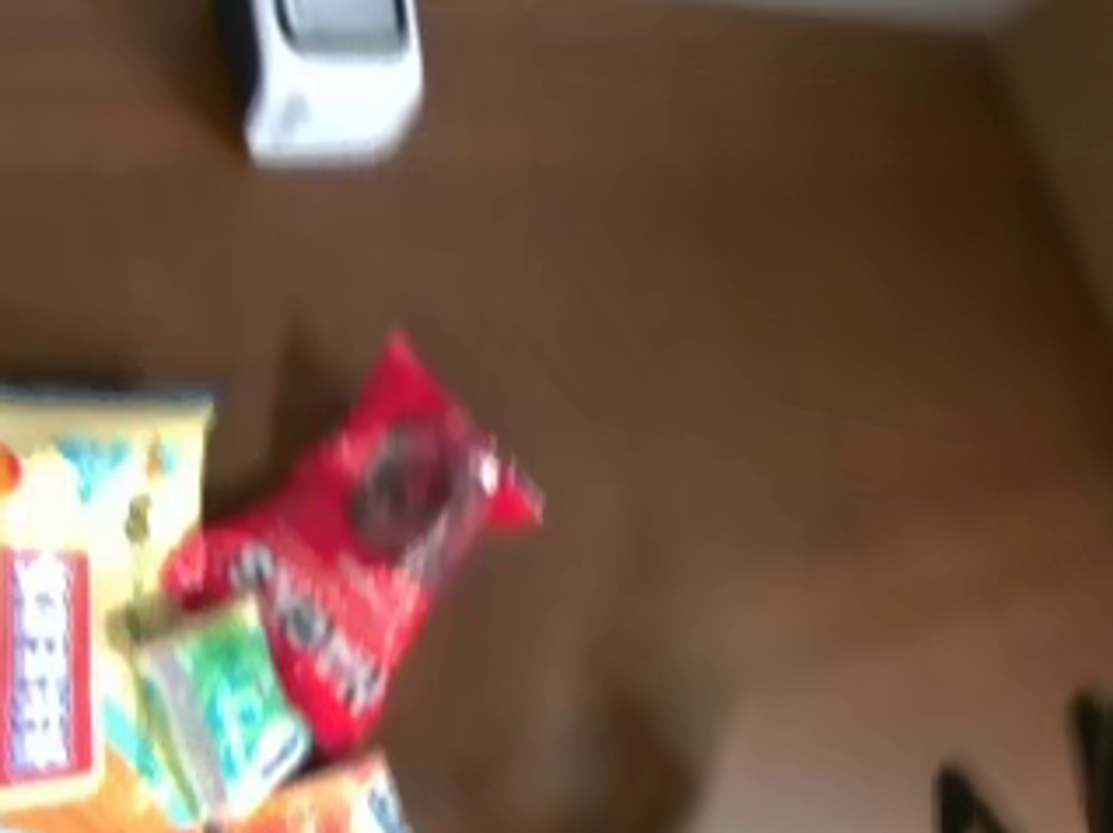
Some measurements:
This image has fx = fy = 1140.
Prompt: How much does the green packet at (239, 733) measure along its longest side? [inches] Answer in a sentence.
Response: Along its longest axis, the green packet at (239, 733) measures 2.9 inches.

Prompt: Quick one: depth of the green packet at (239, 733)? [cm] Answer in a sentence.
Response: The green packet at (239, 733) appears at a camera distance of 43.4 centimeters.

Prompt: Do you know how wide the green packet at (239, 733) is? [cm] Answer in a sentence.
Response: The estimated width of the green packet at (239, 733) is 4.4 centimeters.

